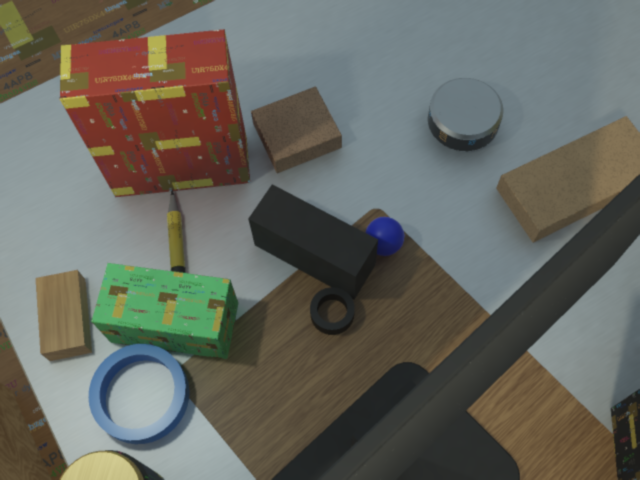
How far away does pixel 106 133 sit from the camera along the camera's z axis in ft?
2.623

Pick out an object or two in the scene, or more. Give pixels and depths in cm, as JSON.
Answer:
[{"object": "can", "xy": [465, 114], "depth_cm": 91.8}]

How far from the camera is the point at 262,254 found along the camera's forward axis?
89.1 centimetres

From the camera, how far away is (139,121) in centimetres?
78.6

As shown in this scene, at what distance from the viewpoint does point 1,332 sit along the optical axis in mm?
1745

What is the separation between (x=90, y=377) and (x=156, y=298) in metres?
0.125

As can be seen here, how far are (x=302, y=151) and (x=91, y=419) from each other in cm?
36.9

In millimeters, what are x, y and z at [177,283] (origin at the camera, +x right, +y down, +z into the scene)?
(-143, 44, 800)

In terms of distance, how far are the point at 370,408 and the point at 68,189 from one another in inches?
16.99

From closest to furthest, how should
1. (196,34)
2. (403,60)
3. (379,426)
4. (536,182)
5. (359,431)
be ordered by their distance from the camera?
(379,426) < (359,431) < (196,34) < (536,182) < (403,60)

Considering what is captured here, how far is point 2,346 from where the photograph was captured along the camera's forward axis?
68.21 inches

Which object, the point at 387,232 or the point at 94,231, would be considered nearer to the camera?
the point at 387,232

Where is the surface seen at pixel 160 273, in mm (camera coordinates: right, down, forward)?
(-161, 34, 804)

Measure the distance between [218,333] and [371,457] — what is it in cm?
44.9

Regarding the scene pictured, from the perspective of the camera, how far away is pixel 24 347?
0.854m

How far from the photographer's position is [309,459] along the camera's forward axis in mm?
790

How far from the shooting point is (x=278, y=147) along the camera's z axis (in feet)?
2.991

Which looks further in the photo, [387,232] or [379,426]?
[387,232]
